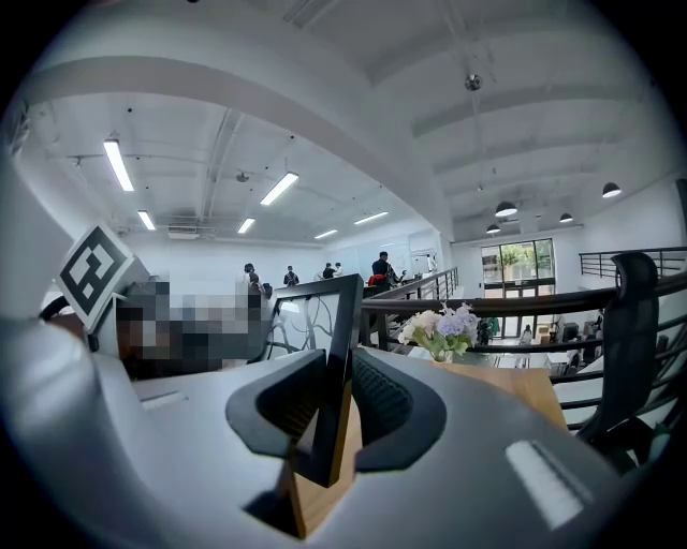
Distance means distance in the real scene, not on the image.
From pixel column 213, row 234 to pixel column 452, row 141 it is 6.9 m.
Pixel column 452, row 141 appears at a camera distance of 2.4 m.
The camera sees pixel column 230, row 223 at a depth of 4.7 m.
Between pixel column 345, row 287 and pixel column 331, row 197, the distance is 5.2 m.
